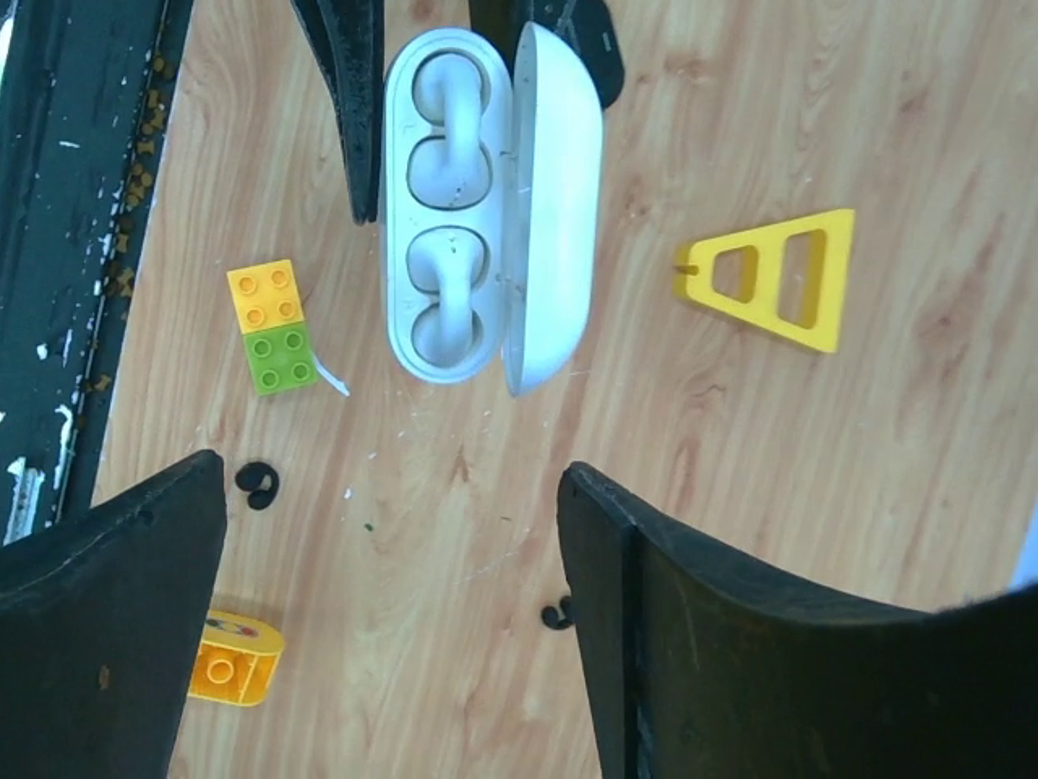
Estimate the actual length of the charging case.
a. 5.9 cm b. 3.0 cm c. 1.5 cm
a
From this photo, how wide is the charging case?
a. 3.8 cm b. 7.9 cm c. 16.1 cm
a
